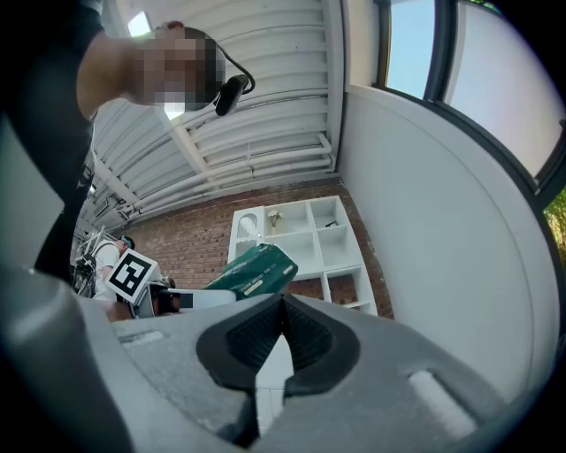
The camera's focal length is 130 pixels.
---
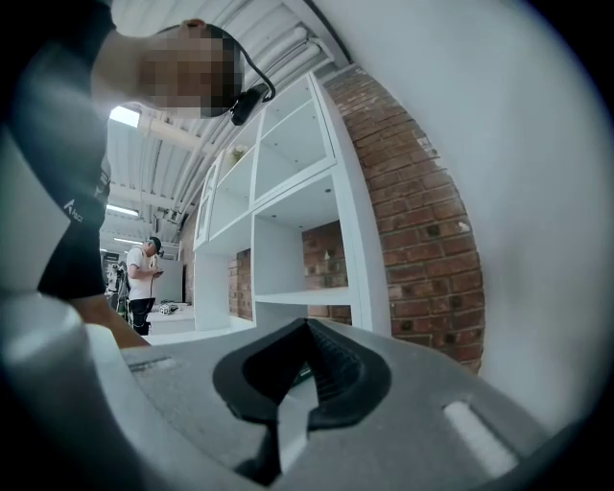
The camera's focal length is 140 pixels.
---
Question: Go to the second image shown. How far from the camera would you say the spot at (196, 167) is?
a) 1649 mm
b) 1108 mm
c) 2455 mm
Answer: a

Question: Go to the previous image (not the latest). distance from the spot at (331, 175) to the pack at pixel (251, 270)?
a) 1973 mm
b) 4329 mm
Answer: a

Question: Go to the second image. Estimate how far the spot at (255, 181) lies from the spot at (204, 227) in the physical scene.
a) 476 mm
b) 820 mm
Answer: a

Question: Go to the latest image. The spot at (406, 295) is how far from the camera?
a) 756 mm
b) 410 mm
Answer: b

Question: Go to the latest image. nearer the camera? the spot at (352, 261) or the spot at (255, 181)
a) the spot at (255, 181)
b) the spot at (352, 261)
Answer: b

